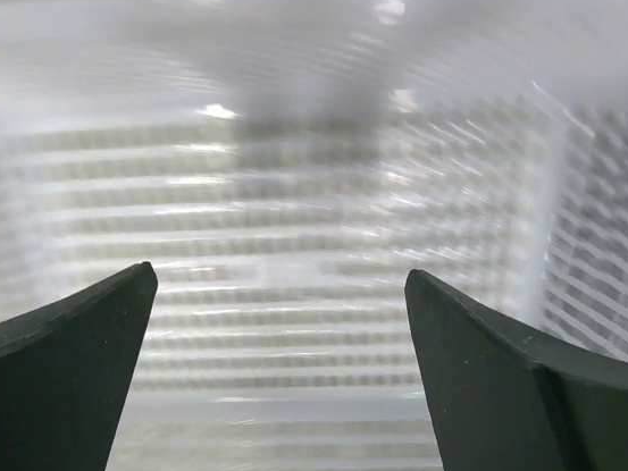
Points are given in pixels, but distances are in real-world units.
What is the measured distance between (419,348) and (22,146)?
0.213m

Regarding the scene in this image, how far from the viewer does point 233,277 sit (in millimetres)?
250

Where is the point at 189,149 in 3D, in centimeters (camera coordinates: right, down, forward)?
(-6.2, -4.3, 21.8)

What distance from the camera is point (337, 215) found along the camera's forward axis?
234 millimetres

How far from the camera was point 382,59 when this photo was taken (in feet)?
0.649

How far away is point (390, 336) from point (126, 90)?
19.6 centimetres

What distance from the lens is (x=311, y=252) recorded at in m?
0.243

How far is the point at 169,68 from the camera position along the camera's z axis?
200 mm

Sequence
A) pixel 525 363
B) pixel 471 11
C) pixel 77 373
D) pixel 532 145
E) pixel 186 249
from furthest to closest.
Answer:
pixel 186 249
pixel 532 145
pixel 471 11
pixel 77 373
pixel 525 363

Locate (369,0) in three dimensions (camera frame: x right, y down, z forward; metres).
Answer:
(0.024, -0.100, 0.187)

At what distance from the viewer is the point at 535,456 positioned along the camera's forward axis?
0.072 meters

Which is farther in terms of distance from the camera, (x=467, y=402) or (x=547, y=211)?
(x=547, y=211)

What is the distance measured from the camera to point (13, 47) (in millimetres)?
197

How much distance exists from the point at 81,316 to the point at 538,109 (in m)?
0.210

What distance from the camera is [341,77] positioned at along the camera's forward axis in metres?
0.201

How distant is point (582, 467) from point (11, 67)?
253 mm

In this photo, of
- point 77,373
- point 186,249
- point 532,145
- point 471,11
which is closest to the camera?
point 77,373

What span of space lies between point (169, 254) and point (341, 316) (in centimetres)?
10.4

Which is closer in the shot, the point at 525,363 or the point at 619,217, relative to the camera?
the point at 525,363

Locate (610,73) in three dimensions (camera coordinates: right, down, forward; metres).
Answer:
(0.135, -0.074, 0.204)

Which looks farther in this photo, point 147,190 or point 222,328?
point 222,328

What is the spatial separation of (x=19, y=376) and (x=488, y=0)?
0.213 meters

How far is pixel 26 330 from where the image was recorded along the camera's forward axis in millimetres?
86
